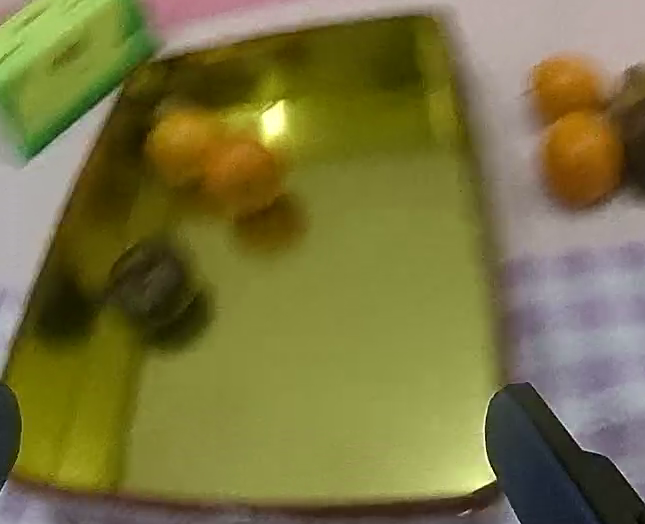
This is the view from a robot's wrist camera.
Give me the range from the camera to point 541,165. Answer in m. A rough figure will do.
0.25 m.
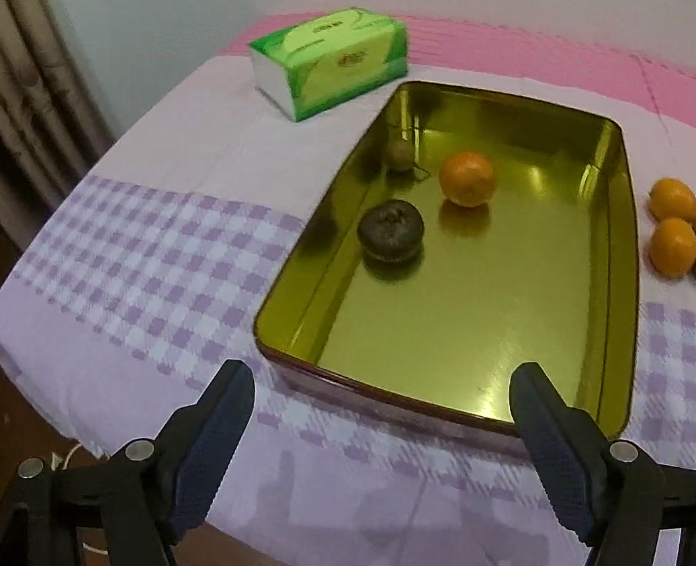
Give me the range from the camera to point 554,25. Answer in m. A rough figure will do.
0.41 m.
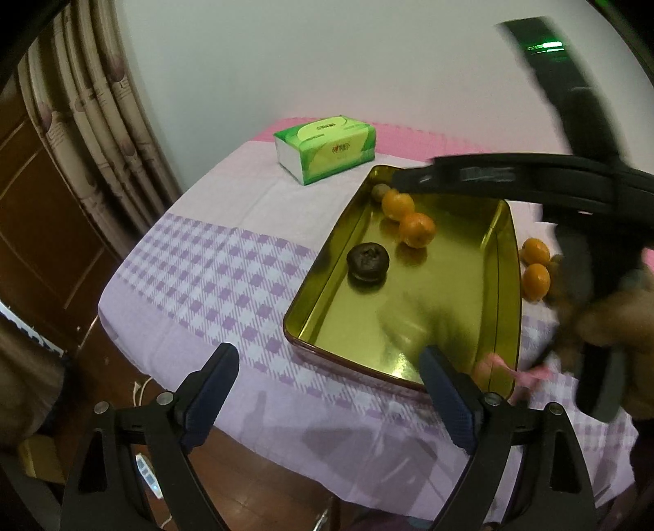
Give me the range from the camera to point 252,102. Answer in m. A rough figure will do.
0.54 m.
